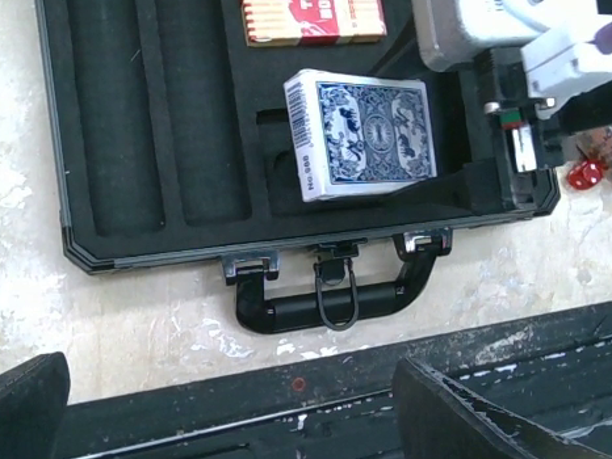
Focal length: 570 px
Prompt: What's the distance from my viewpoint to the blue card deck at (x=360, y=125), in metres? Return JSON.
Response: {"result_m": 0.306}

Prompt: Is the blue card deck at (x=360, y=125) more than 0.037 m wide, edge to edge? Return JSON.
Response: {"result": true}

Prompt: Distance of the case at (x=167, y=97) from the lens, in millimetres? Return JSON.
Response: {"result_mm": 358}

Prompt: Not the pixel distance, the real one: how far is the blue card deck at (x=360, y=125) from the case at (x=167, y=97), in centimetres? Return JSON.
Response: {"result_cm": 12.8}

